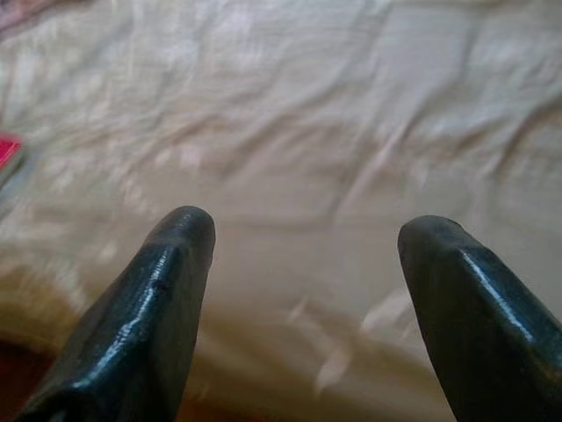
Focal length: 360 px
Find the wrinkled beige sheet. Give the pixel, then the depth in centimeters. Don't guess: give None if it isn't shown.
column 307, row 115, 47.4 cm
